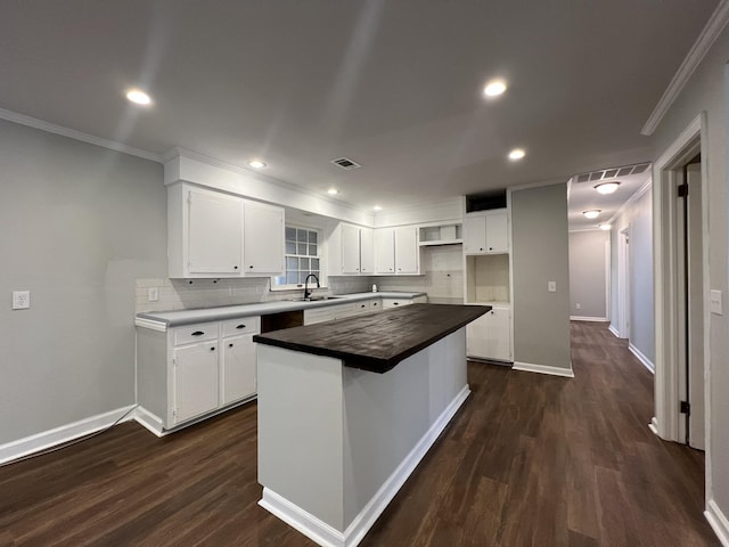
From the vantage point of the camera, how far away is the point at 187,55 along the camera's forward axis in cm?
162

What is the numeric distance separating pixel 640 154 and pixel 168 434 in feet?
16.7

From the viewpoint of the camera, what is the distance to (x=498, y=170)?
136 inches

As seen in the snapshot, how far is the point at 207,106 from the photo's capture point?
6.91 feet

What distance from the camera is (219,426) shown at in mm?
2604

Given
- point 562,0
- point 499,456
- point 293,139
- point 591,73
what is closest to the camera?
point 562,0

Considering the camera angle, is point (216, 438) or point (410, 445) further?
point (216, 438)

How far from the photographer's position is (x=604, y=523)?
1560mm

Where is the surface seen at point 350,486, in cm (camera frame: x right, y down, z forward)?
(-7, 101, 144)

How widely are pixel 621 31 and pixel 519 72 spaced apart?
45 centimetres

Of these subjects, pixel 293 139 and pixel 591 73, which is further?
pixel 293 139

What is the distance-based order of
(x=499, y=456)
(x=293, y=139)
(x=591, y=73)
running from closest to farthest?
(x=591, y=73), (x=499, y=456), (x=293, y=139)

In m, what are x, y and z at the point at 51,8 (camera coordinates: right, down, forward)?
(-1.37, -1.16, 1.33)

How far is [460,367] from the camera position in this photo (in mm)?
3121

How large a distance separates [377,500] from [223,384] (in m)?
1.80

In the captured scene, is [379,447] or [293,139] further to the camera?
[293,139]

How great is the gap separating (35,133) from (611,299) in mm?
9648

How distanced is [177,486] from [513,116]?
3380mm

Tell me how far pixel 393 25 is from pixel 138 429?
3452mm

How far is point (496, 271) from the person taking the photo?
4754 millimetres

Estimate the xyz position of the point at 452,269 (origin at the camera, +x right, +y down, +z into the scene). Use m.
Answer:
(1.51, -0.07, 5.16)

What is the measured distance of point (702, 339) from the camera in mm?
2176

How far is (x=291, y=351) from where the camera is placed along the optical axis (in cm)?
157
